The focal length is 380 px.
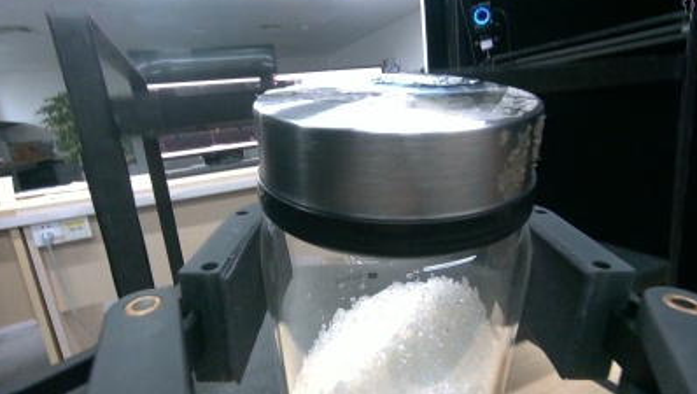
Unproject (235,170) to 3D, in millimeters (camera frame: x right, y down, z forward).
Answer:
(-459, -107, 1565)

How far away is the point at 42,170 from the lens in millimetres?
4606

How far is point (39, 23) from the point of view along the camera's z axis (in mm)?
3574

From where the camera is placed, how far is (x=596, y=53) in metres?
1.035

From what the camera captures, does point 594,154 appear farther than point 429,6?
No

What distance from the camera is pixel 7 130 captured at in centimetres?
461.3

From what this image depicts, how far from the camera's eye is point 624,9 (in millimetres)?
982

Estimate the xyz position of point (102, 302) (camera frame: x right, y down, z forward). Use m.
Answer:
(-0.889, 0.380, 1.386)

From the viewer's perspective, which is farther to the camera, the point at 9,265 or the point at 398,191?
the point at 9,265

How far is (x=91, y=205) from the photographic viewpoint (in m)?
1.309

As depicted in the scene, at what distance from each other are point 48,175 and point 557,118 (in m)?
5.493

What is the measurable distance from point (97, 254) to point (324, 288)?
5.131ft

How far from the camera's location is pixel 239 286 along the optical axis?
0.078m

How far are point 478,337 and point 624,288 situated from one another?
2.9 cm

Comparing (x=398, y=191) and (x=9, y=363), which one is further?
(x=9, y=363)

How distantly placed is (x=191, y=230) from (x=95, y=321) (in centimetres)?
47.7

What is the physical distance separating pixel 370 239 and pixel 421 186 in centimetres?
1.2

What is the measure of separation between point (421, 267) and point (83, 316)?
5.491 ft

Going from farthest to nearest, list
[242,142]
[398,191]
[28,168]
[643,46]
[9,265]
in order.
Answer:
[28,168], [242,142], [9,265], [643,46], [398,191]

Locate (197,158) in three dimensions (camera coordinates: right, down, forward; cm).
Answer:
(-71.1, -18.1, 180.7)

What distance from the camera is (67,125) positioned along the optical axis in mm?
3253

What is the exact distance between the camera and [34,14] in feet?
11.290

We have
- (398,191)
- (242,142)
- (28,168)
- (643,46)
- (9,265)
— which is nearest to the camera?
(398,191)
